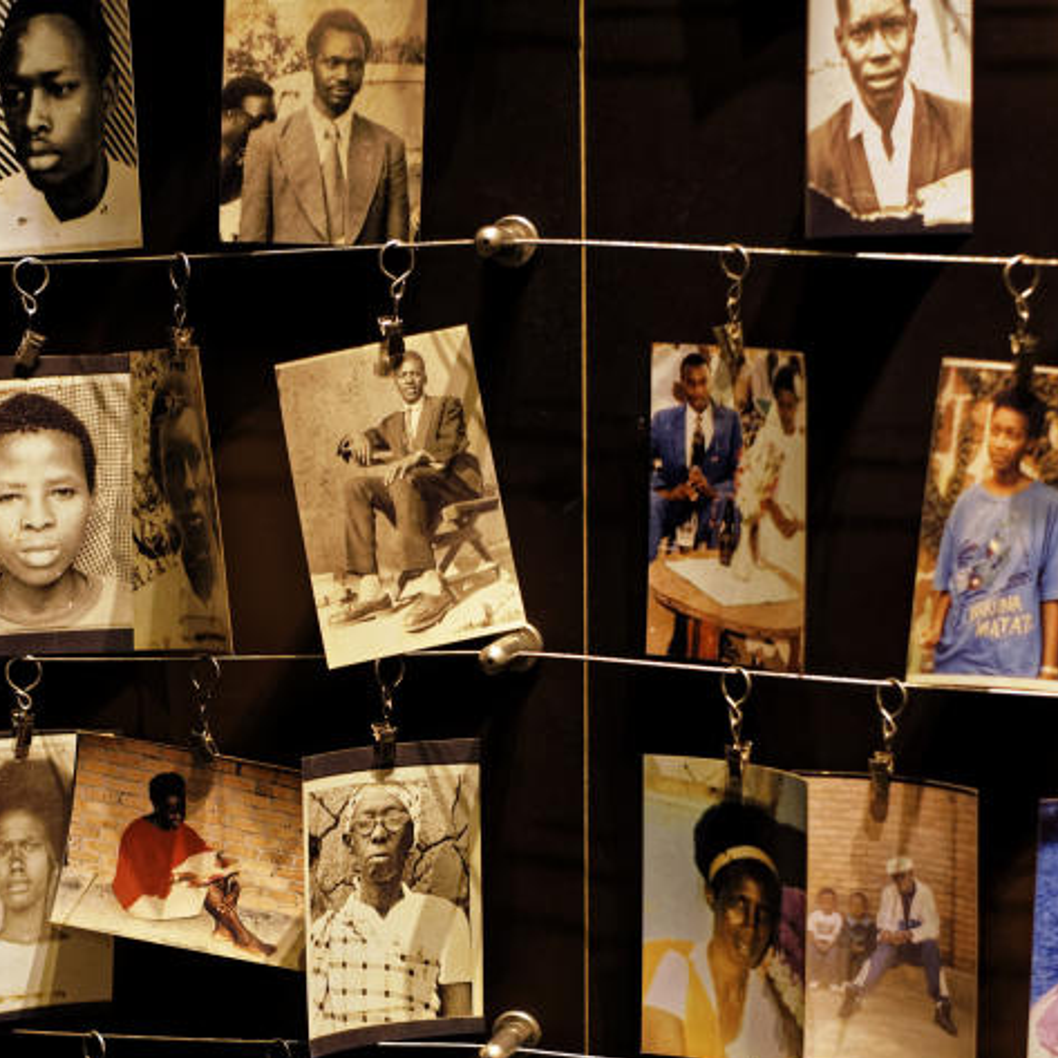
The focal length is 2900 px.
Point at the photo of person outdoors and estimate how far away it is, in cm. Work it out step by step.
Location: (1021, 526)
Edges: (998, 683), (1043, 367)
Span in pixels = √((1043 - 998)² + (683 - 367)²) = 319 px
Actual span ≈ 14.7 cm
Distance = focal length × actual span / span in pixels = 2900 × 14.7 / 319 = 133.6 cm
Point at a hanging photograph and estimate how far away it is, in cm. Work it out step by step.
Location: (401, 484)
Edges: (370, 345), (423, 645)
Span in pixels = √((423 - 370)² + (645 - 345)²) = 305 px
Actual span ≈ 14.5 cm
Distance = focal length × actual span / span in pixels = 2900 × 14.5 / 305 = 137.9 cm
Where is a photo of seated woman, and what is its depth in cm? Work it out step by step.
Location: (34, 508)
Edges: (32, 652), (45, 359)
Span in pixels = √((45 - 32)² + (652 - 359)²) = 293 px
Actual span ≈ 14.3 cm
Distance = focal length × actual span / span in pixels = 2900 × 14.3 / 293 = 141.5 cm
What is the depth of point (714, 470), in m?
1.356
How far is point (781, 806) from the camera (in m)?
1.360
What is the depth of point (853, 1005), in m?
1.364
